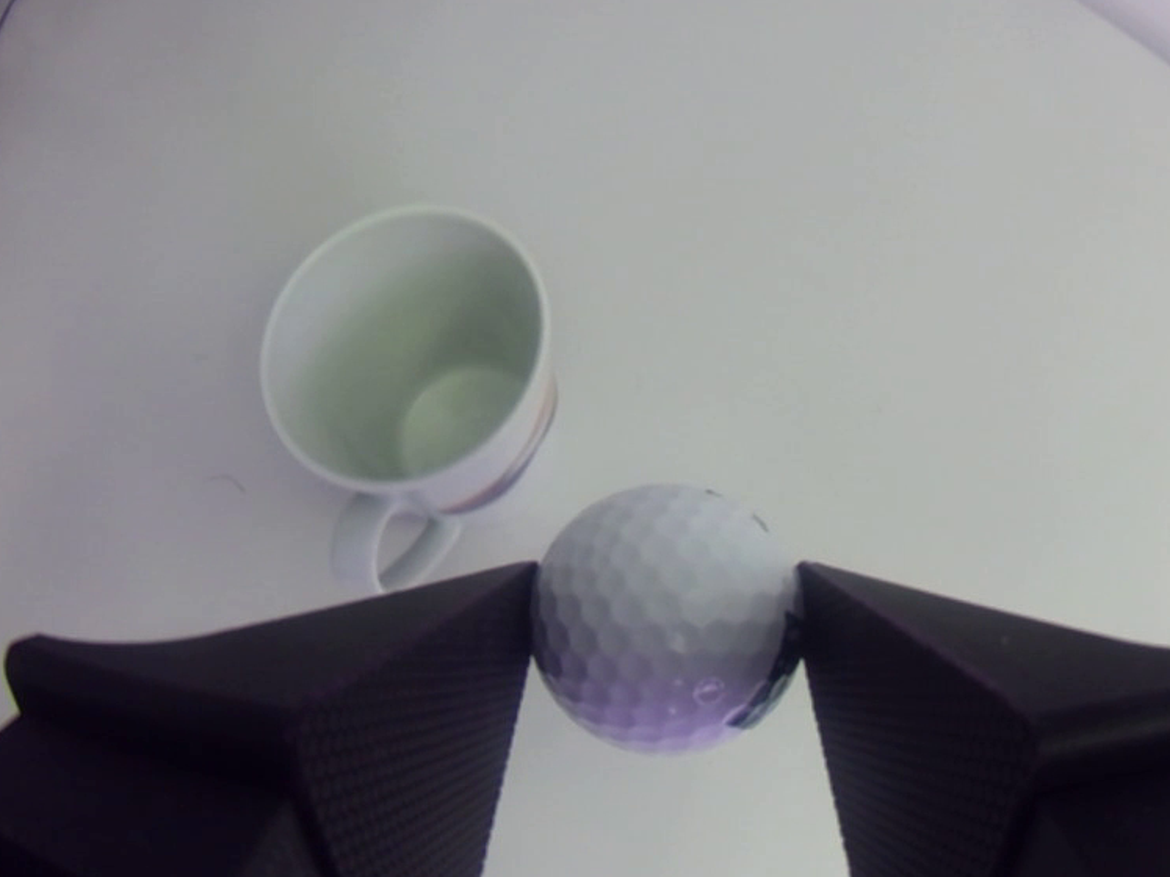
Ignore everything else; how wide is the white golf ball located at (x=663, y=613)?
Options: 4.9cm | 3.1cm | 7.5cm
4.9cm
If you measured straight from the white cup located at (x=414, y=364) to the white golf ball located at (x=663, y=613) with a ruler, what would you get?
Options: 25.2cm | 38.4cm | 10.9cm | 16.6cm
16.6cm
Work out which of the white golf ball located at (x=663, y=613) and the white cup located at (x=414, y=364) is closer to the camera.
Options: the white cup | the white golf ball
the white golf ball
